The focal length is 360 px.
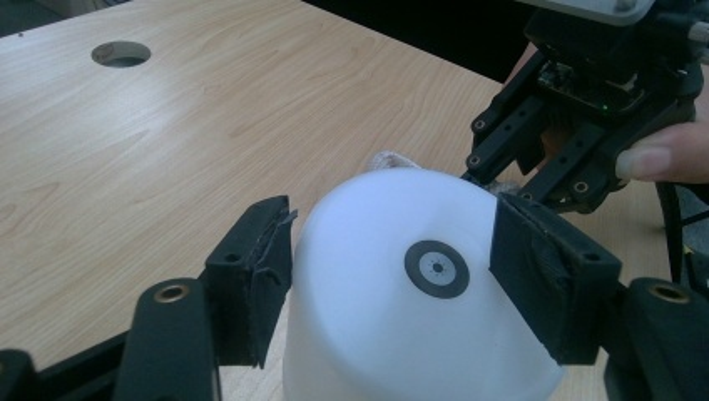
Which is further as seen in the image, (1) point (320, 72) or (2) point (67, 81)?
(1) point (320, 72)

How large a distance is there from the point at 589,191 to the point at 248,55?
0.341 metres

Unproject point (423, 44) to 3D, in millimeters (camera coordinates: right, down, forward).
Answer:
(106, -241, 557)

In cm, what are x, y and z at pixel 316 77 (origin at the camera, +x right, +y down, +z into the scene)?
(-3.9, -12.7, 37.5)

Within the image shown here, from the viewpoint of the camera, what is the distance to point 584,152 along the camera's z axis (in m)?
0.163

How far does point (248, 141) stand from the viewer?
11.65 inches

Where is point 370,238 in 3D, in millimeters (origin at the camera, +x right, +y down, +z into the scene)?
(4, 10, 93)

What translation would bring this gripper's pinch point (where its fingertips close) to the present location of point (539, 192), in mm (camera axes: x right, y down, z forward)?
(76, -11, 54)

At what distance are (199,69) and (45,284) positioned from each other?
23.1 centimetres

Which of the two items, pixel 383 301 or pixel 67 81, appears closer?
pixel 383 301

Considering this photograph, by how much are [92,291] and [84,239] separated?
37mm

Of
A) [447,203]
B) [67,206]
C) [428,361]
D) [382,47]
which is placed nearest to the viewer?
[428,361]

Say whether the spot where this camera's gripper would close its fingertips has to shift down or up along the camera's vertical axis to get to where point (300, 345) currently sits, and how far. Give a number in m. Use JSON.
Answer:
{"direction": "down", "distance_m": 0.028}

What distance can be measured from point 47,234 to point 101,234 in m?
0.029

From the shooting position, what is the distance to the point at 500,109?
0.193 m

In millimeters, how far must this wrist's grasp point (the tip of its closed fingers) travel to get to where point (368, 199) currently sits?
14

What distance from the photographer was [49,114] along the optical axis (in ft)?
0.907

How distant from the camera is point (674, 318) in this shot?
5.5 centimetres

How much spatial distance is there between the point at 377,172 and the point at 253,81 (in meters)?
0.282

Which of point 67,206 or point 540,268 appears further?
point 67,206

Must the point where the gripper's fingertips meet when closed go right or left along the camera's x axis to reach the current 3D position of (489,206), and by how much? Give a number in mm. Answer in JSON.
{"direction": "right", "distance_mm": 30}

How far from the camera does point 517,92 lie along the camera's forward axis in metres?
0.191

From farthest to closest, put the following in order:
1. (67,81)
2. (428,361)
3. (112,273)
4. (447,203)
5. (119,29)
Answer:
(119,29) > (67,81) > (112,273) > (447,203) > (428,361)

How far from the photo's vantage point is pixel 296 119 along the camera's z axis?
0.325 metres

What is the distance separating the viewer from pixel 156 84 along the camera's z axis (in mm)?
323

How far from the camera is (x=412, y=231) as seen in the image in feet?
0.313

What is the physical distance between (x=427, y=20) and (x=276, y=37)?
0.843ft
